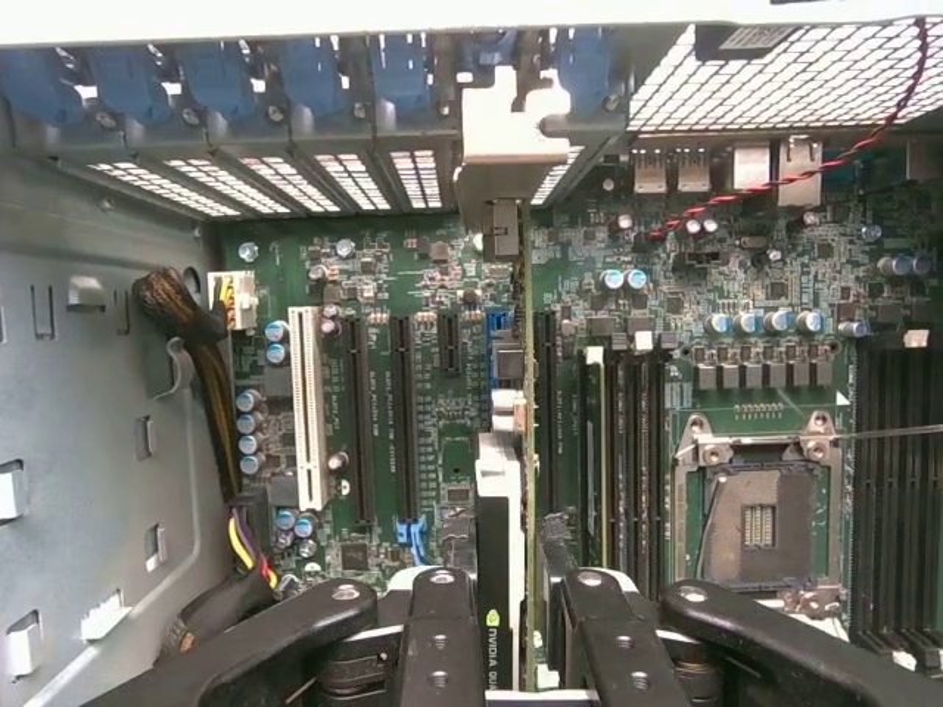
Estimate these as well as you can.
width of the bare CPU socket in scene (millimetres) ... 77
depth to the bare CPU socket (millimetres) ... 261
